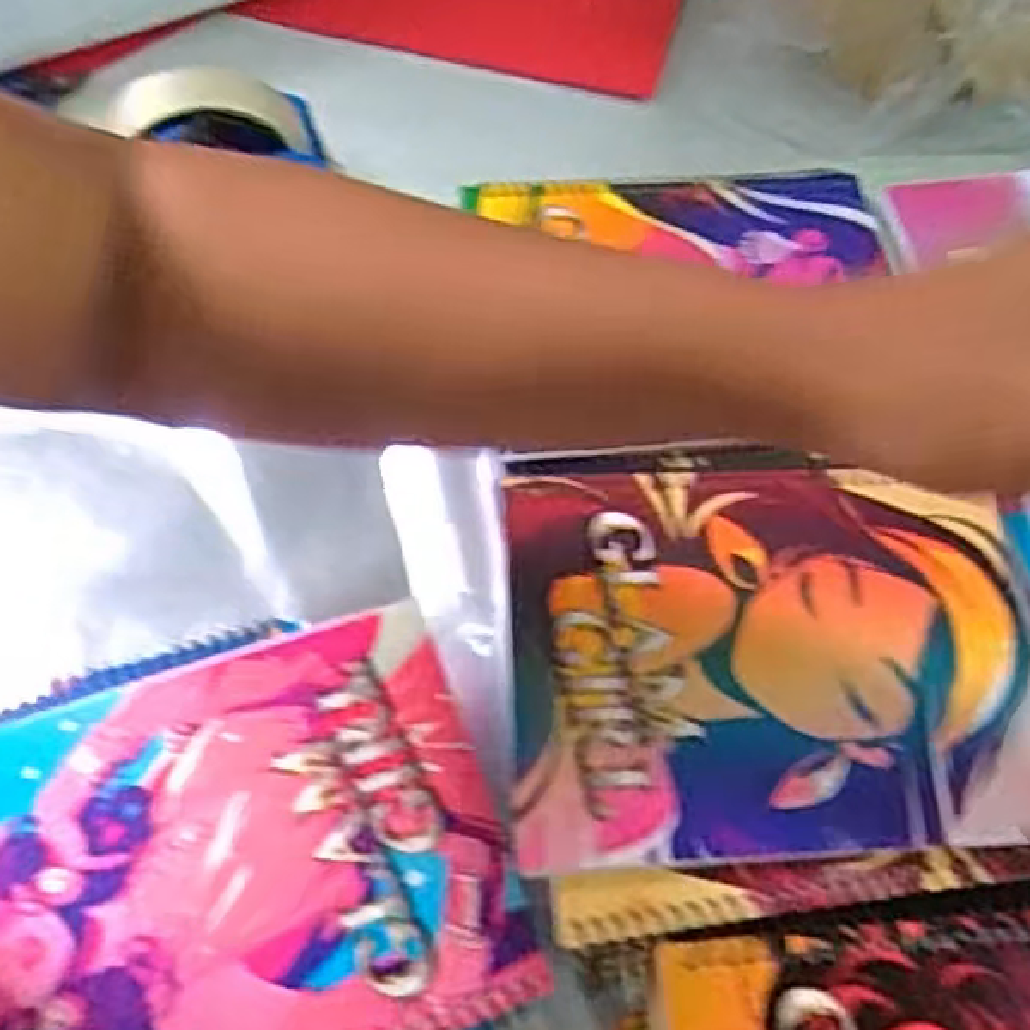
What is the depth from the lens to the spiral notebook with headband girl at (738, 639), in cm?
38.7
